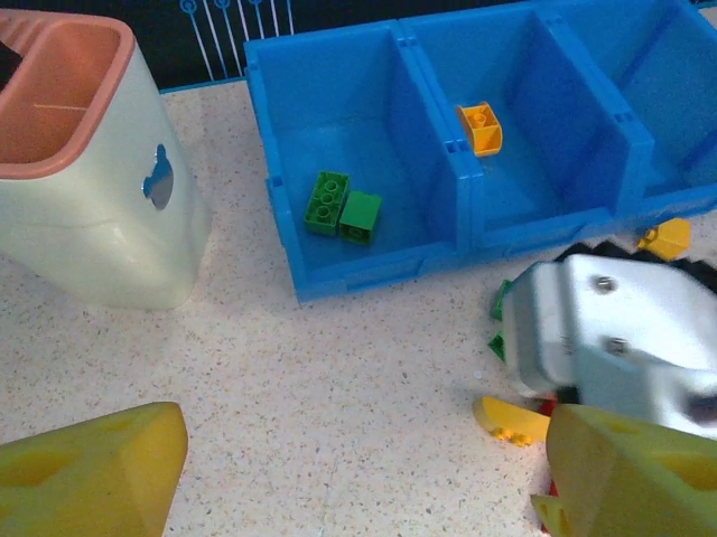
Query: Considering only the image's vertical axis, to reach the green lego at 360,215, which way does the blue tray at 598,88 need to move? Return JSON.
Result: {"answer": "down"}
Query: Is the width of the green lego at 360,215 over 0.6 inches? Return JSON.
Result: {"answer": true}
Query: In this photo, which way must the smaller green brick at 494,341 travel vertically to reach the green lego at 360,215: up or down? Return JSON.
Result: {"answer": "up"}
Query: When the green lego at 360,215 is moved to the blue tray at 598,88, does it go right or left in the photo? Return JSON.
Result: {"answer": "right"}
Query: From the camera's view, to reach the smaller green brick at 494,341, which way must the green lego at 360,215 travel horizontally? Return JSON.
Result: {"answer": "right"}
